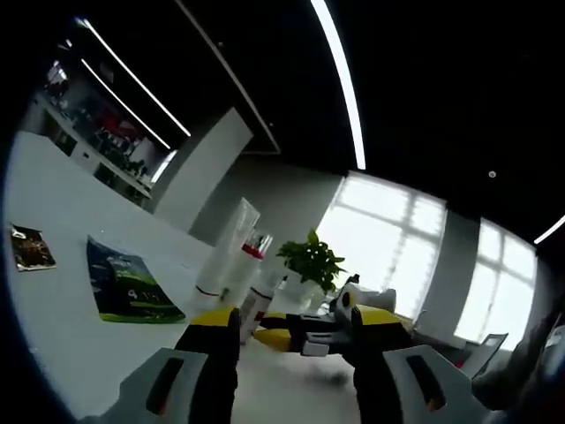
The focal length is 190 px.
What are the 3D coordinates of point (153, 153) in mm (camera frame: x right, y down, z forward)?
(-3402, -1699, 3445)

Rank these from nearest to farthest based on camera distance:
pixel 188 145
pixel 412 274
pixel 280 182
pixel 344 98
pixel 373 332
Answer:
pixel 373 332, pixel 344 98, pixel 412 274, pixel 188 145, pixel 280 182

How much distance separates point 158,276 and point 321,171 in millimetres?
2875

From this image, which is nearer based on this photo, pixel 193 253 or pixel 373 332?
pixel 373 332

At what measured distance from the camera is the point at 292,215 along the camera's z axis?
2671mm

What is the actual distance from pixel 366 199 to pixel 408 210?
0.650 meters

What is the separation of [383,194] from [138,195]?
363.6 cm

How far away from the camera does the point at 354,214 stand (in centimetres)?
249.4

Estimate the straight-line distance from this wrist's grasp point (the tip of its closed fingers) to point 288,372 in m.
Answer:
0.166

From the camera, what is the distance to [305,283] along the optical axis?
891mm

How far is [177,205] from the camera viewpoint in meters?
2.134

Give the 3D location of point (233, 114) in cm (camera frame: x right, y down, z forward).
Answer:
(-89.2, -166.4, 244.4)

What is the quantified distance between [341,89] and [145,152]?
4.412 meters

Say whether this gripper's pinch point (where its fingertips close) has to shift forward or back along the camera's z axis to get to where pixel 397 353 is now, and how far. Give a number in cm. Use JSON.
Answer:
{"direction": "back", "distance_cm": 7.0}

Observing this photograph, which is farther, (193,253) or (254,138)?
(254,138)

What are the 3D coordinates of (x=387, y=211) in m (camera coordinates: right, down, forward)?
(1.342, -0.150, 2.380)

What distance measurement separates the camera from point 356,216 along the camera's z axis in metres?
2.475

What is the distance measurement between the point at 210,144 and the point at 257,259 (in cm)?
255.1

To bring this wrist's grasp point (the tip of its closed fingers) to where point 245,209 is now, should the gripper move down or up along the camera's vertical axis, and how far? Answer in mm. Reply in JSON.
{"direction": "up", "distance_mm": 69}

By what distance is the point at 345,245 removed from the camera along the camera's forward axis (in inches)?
92.45

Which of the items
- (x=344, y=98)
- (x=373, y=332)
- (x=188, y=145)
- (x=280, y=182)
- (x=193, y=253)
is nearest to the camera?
(x=373, y=332)

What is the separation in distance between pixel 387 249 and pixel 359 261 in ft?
1.328

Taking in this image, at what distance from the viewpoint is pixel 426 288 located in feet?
5.894

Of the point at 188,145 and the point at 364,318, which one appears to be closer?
the point at 364,318

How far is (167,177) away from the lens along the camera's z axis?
6.729 ft

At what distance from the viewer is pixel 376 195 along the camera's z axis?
8.274ft

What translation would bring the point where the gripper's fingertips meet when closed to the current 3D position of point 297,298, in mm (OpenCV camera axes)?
(31, 321, 743)
